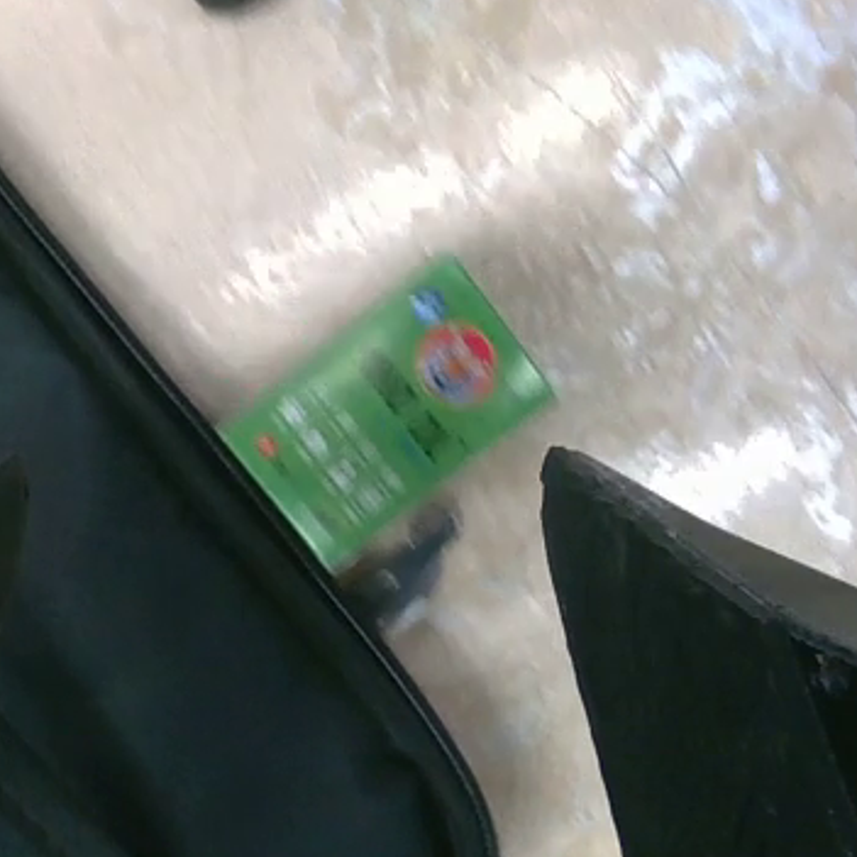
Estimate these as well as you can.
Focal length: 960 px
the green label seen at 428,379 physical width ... 34 millimeters
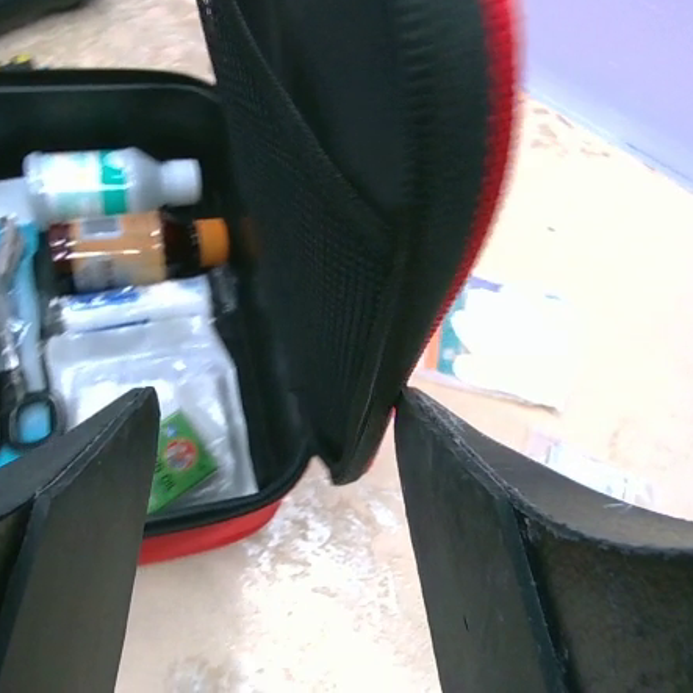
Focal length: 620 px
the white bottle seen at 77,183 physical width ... 39 millimeters
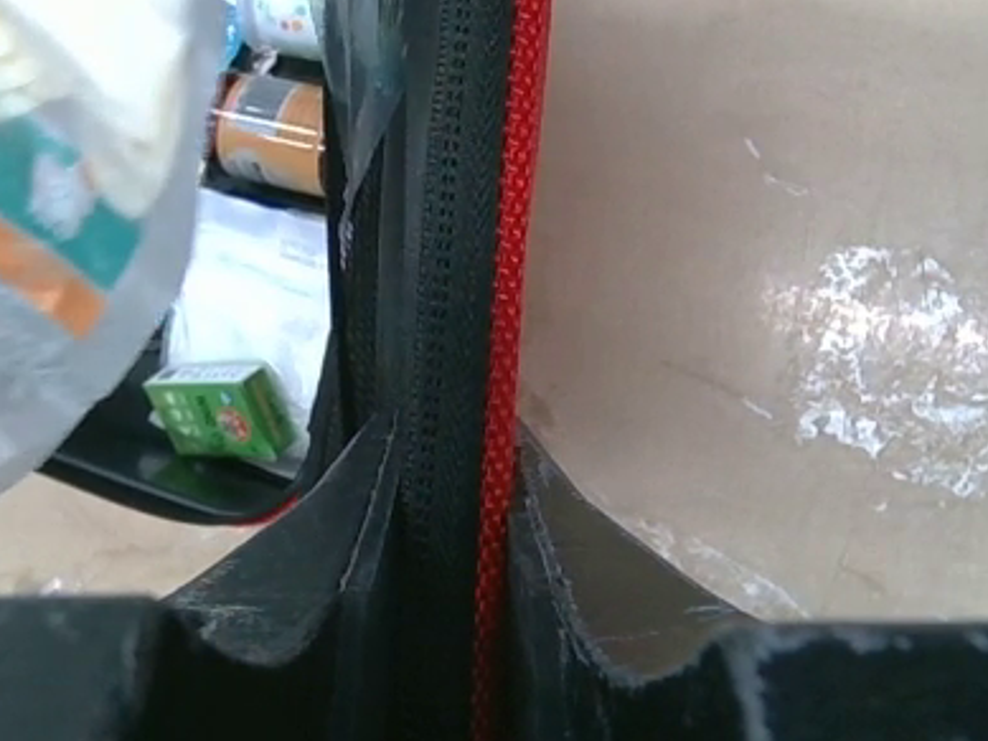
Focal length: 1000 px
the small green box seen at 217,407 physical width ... 35 millimeters
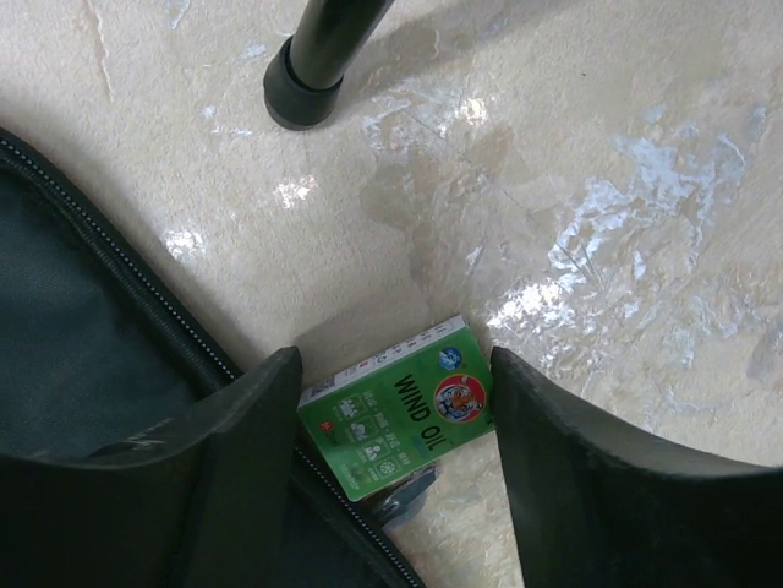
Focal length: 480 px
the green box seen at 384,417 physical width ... 35 millimeters
